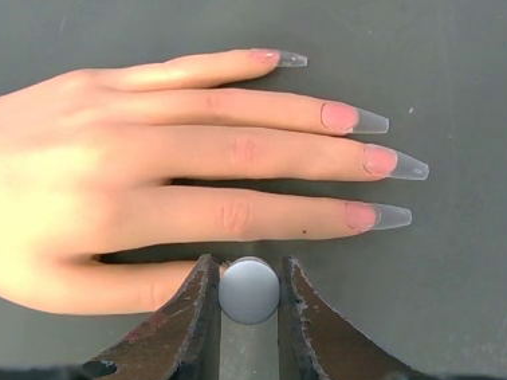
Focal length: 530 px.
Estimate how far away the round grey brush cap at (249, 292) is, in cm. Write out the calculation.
Physical size ≈ 1.5 cm
Endpoints: (227, 270), (271, 314)
Size in pixels = √((271 - 227)² + (314 - 270)²) = 62 px
Distance = focal length · physical size / size in pixels = 530 · 1.5 / 62 = 12.8 cm
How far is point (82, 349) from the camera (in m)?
0.194
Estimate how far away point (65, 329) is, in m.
0.196
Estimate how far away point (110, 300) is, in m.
0.176
